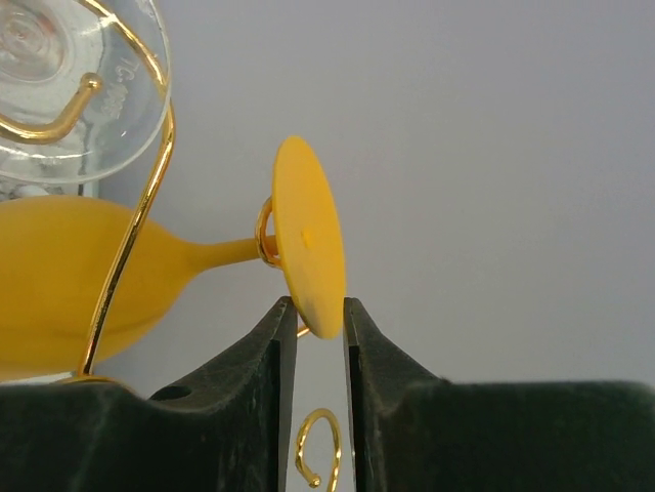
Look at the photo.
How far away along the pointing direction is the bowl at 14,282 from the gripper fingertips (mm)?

13 mm.

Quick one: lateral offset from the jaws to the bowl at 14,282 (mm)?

113 mm to the left.

